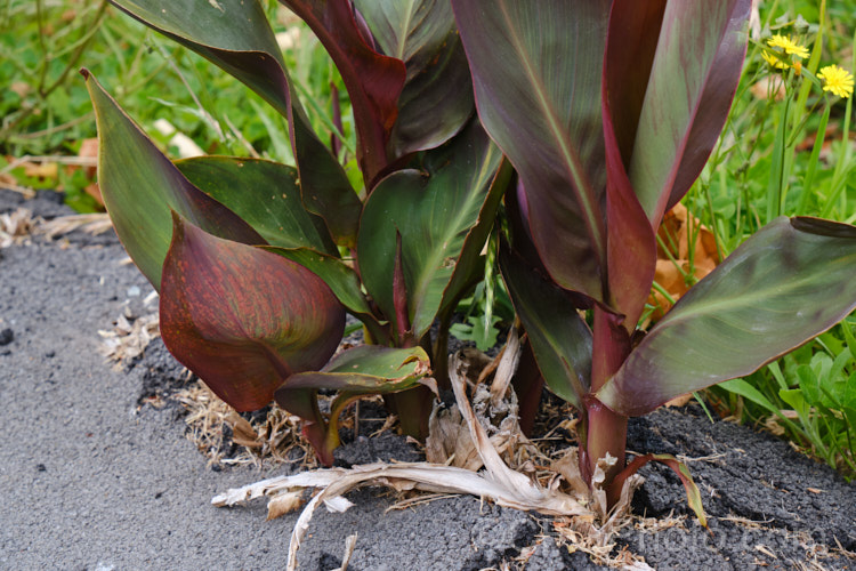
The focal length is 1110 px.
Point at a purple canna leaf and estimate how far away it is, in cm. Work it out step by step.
Location: (243, 316)
Opposite edges: (163, 264), (323, 364)
Size in pixels = √((323 − 163)² + (364 − 264)²) = 189 px
Real size ≈ 11.1 cm
Depth = focal length × real size / size in pixels = 1110 × 11.1 / 189 = 65.2 cm
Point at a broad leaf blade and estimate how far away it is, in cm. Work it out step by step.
Location: (150, 190)
Opposite edges: (83, 73), (245, 242)
Size in pixels = √((245 − 83)² + (242 − 73)²) = 234 px
Real size ≈ 14.6 cm
Depth = focal length × real size / size in pixels = 1110 × 14.6 / 234 = 69.3 cm
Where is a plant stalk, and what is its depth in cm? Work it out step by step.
Location: (596, 411)
Opposite edges: (603, 487), (610, 313)
Size in pixels = √((610 − 603)² + (487 − 313)²) = 174 px
Real size ≈ 10.8 cm
Depth = focal length × real size / size in pixels = 1110 × 10.8 / 174 = 68.9 cm
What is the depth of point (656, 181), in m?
0.650
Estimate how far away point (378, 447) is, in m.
0.793
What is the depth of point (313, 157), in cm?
74.3
